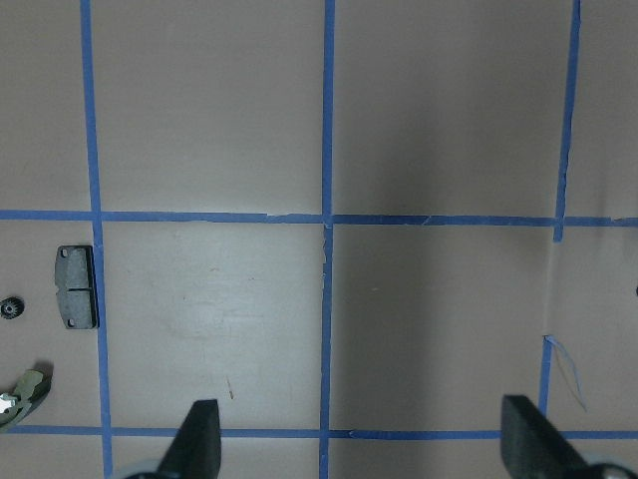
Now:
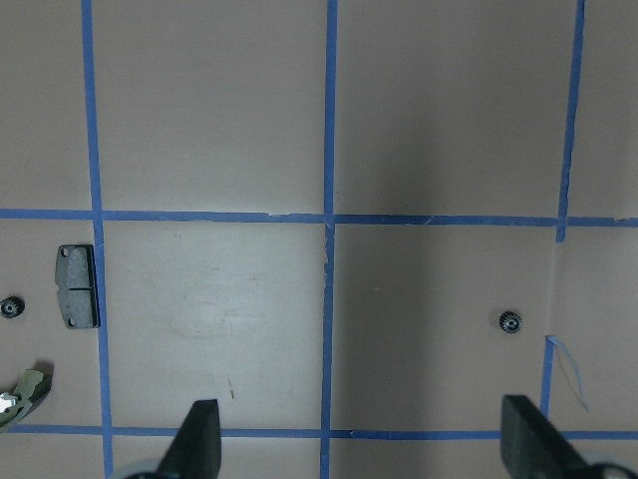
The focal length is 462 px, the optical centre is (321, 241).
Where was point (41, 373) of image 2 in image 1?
[40, 374]
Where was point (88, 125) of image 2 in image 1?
[87, 126]
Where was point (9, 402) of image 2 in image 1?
[8, 403]
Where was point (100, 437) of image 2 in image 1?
[99, 438]
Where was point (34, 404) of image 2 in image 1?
[33, 405]
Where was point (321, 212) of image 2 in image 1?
[319, 212]
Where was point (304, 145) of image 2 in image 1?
[302, 146]
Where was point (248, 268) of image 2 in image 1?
[247, 269]
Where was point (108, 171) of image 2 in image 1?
[107, 172]
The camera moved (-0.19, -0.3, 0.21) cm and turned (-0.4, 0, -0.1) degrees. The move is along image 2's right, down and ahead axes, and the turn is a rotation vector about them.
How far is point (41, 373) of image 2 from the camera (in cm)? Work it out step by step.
In image 1: (40, 374)
Lens distortion: small
With the camera's turn undone = (40, 374) rotated by (0.4, 0, 0.1) degrees = (40, 370)
Shift in y = 370 - 373 = -3 px, too small to triangulate
Depth ≈ 48.6 cm
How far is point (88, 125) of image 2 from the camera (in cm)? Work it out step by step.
In image 1: (87, 126)
Lens distortion: small
With the camera's turn undone = (87, 126) rotated by (0.4, 0, 0.1) degrees = (87, 122)
Shift in y = 122 - 125 = -3 px, too small to triangulate
Depth ≈ 45.6 cm
